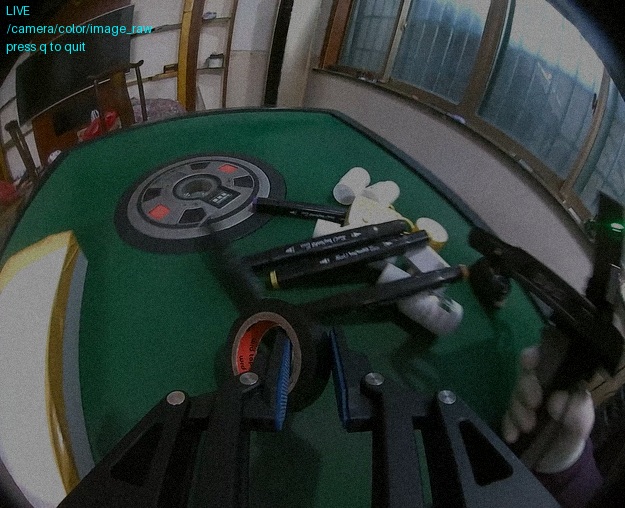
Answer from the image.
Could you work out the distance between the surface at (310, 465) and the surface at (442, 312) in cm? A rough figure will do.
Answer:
15cm
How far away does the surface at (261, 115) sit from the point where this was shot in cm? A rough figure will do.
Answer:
53cm
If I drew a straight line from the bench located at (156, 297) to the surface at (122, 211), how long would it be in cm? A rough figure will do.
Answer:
16cm
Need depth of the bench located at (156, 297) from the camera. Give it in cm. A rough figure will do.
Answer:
17cm
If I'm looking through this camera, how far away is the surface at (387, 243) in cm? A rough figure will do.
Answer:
20cm
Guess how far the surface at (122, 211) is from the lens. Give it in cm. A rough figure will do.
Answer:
23cm
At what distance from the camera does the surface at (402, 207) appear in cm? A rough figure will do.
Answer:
33cm
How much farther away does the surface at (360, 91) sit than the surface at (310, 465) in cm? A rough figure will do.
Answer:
117cm
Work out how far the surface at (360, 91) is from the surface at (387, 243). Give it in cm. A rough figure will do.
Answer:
165cm
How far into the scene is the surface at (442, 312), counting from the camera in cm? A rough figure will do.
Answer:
18cm
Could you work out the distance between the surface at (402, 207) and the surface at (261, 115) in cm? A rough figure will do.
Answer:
46cm
